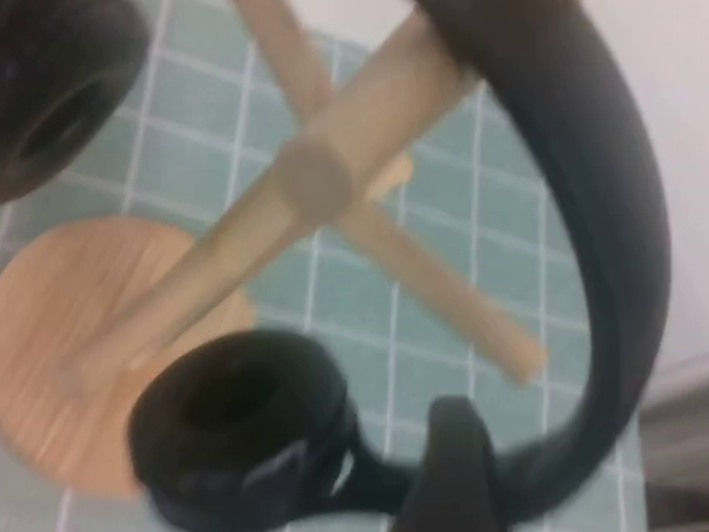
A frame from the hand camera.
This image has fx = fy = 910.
**Question:** checking depth order, point (687, 148) or point (12, 470) nearer the camera?
A) point (12, 470)
B) point (687, 148)
**Answer:** A

**Question:** checking depth order, point (45, 357) or point (137, 189) nearer the camera?
A) point (137, 189)
B) point (45, 357)
**Answer:** B

**Question:** checking depth order, point (682, 422) or point (515, 223) nearer the camera?
A) point (515, 223)
B) point (682, 422)
**Answer:** A

**Question:** Give the 3D distance separating point (687, 148) and point (556, 410).
A) 43.4 centimeters
B) 85.6 centimeters
C) 22.1 centimeters
D) 168.5 centimeters
**Answer:** C

**Question:** Quick one: depth of point (556, 410)?
A) 51.7 centimeters
B) 35.6 centimeters
C) 75.0 centimeters
D) 24.5 centimeters
**Answer:** A

**Question:** So how far is point (137, 189) from point (45, 357)?
A) 10.5 centimeters
B) 5.6 centimeters
**Answer:** A

